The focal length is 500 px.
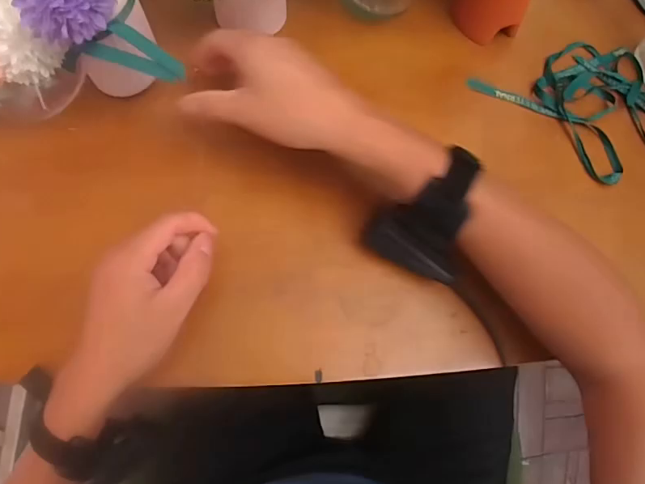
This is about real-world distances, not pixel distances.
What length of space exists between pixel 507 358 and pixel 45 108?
0.433 meters

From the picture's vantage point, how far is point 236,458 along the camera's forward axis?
1.920ft

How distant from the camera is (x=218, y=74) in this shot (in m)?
0.382

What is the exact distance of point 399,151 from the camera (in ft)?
0.989

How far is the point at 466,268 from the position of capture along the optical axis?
336 mm

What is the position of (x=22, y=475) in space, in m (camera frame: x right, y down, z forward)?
(-0.204, 0.168, 0.279)

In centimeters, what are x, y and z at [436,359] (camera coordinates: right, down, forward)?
(9.0, 8.3, 36.4)

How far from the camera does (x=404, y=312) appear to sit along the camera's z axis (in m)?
0.367

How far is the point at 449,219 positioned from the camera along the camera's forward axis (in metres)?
0.312

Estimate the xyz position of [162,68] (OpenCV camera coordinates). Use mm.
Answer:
(-100, -118, 310)

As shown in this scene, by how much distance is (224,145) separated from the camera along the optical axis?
39.5 cm

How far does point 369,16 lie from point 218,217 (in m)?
0.245

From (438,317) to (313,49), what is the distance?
247 mm

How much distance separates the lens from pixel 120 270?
29.5 centimetres

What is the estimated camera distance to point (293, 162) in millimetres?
396
